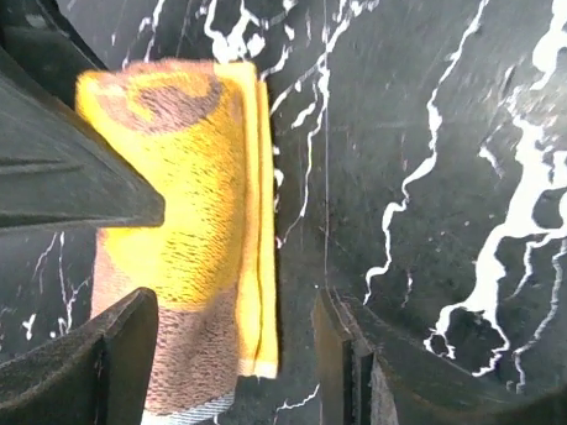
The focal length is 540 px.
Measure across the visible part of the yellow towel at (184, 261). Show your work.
Actual size ≈ 12.9 cm
Edge pixels: (169, 60), (197, 421)
Size in pixels = √((197 − 169)² + (421 − 60)²) = 362 px
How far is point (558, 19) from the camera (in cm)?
15.8
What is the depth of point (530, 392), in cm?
17.3
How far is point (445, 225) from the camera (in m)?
0.182
